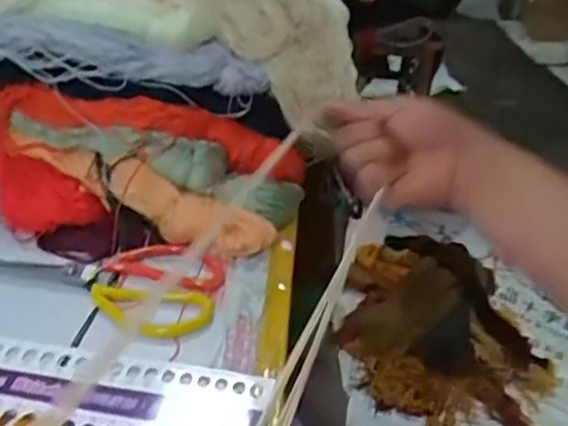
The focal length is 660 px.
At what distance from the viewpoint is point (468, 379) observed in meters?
1.286

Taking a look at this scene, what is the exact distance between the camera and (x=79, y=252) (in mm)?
604

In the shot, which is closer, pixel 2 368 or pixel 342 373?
pixel 2 368

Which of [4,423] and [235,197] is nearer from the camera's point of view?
[4,423]

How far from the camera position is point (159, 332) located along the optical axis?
0.537m

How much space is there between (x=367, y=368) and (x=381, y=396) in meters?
0.069

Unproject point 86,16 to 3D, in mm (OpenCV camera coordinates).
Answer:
(-195, -194, 654)

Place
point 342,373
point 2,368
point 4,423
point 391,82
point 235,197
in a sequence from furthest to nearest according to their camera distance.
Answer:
point 391,82 > point 342,373 > point 235,197 > point 2,368 > point 4,423

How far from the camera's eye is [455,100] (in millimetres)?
2588

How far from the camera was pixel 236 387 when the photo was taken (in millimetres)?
490

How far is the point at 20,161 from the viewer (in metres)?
0.629

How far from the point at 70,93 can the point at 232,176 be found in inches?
6.95

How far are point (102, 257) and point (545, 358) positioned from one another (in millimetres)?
1047

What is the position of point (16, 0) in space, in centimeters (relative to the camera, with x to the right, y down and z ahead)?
(-26.0, -20.6, 64.4)

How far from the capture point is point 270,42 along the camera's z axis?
2.139ft

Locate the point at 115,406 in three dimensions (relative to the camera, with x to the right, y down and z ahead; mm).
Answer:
(-120, 137, 469)

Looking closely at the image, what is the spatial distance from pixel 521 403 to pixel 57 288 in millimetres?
974

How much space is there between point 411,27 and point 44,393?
1.363 m

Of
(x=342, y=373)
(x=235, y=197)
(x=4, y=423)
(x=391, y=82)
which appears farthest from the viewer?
(x=391, y=82)

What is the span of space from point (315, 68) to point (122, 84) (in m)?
0.194

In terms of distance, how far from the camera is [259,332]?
54.0cm

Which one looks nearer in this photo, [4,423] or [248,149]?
[4,423]

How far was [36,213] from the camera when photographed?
613 mm
